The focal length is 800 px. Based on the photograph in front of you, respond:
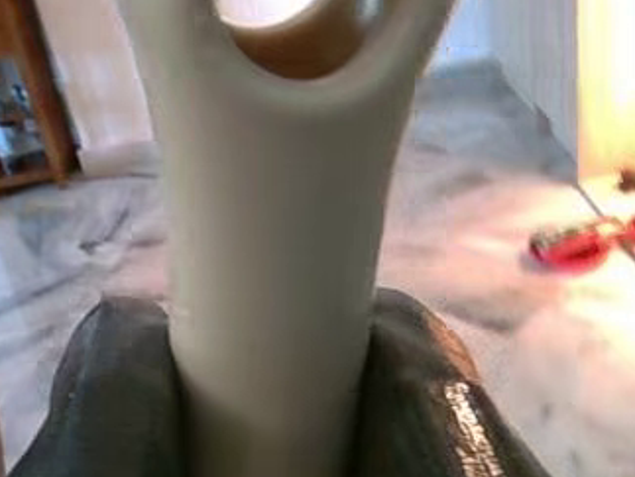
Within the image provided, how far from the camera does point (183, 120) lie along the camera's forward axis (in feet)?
0.212

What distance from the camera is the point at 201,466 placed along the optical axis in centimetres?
8.2

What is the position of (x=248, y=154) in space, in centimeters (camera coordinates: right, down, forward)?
(-0.6, -0.7, 6.5)

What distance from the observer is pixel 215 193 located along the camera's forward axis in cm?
6.7

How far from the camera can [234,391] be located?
76 mm

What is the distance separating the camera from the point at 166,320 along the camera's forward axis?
0.285 ft

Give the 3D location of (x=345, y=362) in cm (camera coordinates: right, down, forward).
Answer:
(0.3, 1.2, 8.0)

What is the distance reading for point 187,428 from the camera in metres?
0.080

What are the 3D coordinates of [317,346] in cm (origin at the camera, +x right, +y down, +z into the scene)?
(0.0, 1.0, 7.6)

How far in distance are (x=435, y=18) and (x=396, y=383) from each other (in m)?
0.035

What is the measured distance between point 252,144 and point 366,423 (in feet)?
0.114

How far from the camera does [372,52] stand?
0.066 metres

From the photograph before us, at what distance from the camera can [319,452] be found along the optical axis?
0.082 m

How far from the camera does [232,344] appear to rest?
74mm
